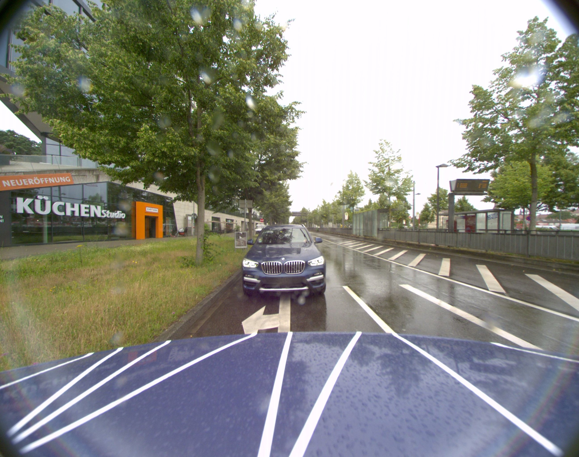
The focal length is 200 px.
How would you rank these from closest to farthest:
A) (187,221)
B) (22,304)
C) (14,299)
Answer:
(22,304), (14,299), (187,221)

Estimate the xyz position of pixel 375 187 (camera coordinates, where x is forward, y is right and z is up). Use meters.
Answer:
(16.54, 6.88, 3.56)

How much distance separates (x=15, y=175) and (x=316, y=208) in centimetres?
5068

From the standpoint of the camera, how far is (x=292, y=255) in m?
4.65

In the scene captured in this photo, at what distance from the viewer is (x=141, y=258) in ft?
28.5

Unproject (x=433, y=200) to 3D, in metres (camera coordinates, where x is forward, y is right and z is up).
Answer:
(26.43, 18.57, 3.97)

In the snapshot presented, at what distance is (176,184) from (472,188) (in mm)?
13258

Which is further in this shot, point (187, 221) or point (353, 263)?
point (187, 221)

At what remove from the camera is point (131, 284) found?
490 centimetres

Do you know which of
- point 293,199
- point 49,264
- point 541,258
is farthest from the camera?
point 293,199

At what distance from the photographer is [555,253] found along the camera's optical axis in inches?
244

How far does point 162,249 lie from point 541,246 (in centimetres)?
1641

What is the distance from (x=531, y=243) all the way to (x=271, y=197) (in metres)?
29.8

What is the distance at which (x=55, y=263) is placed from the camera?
720 cm

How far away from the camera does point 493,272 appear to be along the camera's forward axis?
7070 millimetres

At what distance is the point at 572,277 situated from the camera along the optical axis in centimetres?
562

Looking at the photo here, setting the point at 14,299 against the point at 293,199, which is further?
the point at 293,199

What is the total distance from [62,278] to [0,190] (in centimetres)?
1289

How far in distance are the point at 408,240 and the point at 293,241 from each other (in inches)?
425

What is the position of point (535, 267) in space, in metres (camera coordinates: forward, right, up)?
(6.53, 7.89, -1.19)

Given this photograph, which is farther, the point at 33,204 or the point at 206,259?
the point at 33,204

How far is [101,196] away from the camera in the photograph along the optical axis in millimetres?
61883

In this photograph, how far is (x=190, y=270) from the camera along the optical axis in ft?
22.0
